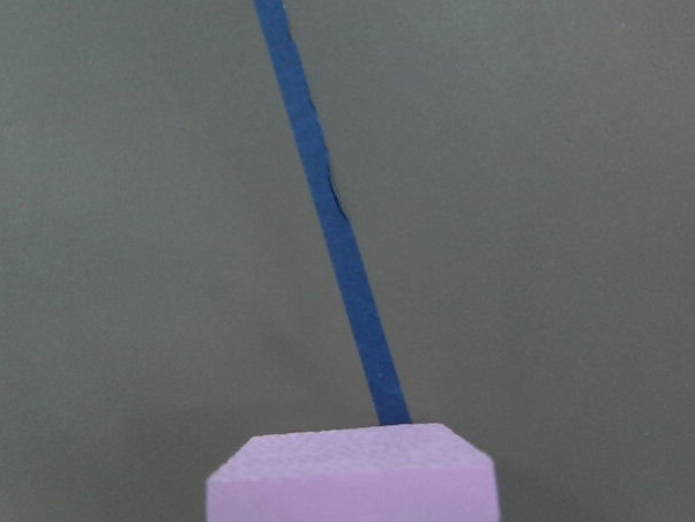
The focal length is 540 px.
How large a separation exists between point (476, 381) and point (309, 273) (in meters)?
0.07

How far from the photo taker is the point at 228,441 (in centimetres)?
17.9

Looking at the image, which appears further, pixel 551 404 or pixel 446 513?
pixel 551 404

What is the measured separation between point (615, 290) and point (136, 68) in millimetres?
189

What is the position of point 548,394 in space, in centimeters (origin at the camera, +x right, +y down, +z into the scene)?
(6.8, 4.5, 18.2)

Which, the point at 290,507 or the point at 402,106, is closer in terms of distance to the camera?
the point at 290,507

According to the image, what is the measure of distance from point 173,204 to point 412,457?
119 millimetres

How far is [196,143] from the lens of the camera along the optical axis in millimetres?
193

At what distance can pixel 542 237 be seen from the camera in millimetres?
189

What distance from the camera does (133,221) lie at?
18.9cm

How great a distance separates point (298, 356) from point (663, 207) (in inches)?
5.46

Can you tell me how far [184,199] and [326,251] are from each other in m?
0.05

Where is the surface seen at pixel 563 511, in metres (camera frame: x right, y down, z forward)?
(0.072, 0.083, 0.177)

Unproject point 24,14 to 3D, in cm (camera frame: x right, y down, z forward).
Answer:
(-12.1, -9.2, 19.9)

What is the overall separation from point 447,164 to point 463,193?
0.039 feet

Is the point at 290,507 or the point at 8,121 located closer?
the point at 290,507

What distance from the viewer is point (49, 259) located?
0.612 feet

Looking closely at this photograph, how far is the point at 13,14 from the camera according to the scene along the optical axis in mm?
199

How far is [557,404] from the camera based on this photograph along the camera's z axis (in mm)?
181

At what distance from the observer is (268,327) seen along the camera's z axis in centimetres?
18.4

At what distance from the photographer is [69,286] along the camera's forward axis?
0.18m
